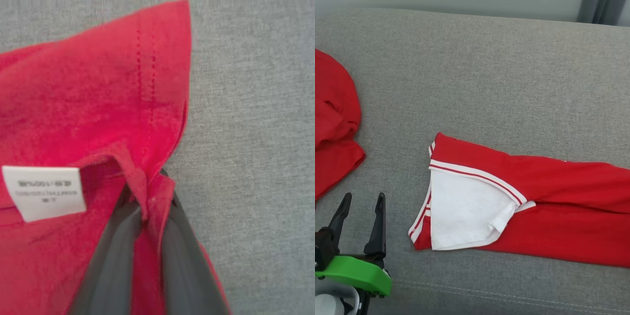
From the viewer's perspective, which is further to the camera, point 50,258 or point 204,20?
point 204,20

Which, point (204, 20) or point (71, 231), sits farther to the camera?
point (204, 20)

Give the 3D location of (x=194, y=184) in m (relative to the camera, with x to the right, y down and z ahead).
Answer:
(0.018, 0.013, 0.108)

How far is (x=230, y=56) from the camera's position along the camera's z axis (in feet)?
0.377

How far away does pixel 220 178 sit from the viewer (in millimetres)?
110

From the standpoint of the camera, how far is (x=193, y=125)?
11.0cm

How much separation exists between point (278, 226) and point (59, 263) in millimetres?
108

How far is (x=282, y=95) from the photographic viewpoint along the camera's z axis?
11.6cm

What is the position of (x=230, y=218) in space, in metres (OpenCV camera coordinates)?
(0.036, 0.030, 0.110)

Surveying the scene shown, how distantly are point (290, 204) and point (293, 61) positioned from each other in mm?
75

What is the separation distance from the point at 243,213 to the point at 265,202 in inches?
0.49

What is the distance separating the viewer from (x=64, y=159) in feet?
0.298

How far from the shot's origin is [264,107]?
4.50 inches

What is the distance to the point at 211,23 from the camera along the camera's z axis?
116mm

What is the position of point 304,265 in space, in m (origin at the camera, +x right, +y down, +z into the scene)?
(0.075, 0.055, 0.115)

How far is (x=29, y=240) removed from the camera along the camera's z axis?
0.312 feet

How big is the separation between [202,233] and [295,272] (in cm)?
5.3

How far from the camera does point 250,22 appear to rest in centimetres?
11.8

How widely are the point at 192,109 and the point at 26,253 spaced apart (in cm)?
10.6

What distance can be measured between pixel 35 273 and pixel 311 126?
155 millimetres

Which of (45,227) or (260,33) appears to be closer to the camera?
(45,227)
